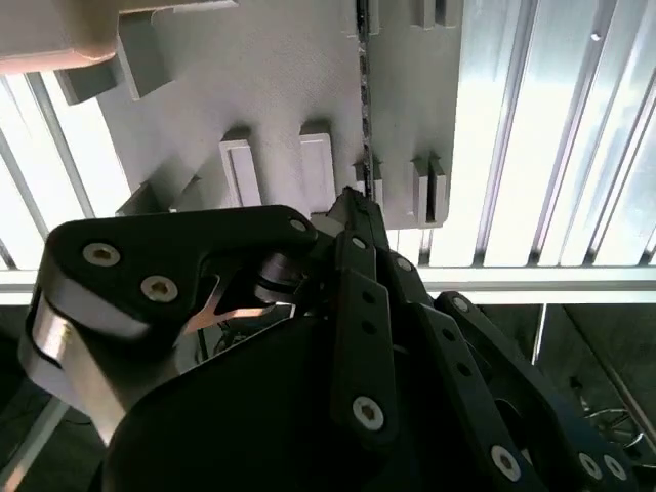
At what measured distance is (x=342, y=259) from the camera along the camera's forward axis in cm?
11.0

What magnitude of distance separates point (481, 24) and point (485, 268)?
163mm

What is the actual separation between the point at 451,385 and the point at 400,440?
0.015m

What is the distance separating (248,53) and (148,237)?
0.167 meters

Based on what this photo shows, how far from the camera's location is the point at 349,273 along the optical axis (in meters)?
0.101

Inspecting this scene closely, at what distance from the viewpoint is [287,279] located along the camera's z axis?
11.4 cm

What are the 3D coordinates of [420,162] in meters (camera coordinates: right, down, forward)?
(0.057, -0.049, 0.246)

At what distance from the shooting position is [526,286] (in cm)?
30.8

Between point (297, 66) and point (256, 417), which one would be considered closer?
point (256, 417)

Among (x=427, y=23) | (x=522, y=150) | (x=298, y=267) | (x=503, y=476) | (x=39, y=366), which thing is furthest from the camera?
(x=522, y=150)

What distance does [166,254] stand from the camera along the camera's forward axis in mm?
84

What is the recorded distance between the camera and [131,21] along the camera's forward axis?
19.3 cm

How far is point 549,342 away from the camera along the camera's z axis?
1.381 metres

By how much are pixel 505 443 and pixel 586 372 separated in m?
1.698

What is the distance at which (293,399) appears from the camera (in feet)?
0.231

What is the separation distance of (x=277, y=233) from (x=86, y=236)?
0.147 feet

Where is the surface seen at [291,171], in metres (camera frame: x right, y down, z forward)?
(-0.022, -0.044, 0.254)

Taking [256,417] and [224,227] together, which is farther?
[224,227]

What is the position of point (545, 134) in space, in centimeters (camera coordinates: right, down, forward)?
(13.2, -6.5, 24.2)

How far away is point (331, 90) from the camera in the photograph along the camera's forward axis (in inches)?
8.95

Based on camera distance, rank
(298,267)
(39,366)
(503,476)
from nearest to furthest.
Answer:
(503,476) → (39,366) → (298,267)

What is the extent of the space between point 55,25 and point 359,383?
10.0 cm

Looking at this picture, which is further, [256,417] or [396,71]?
[396,71]
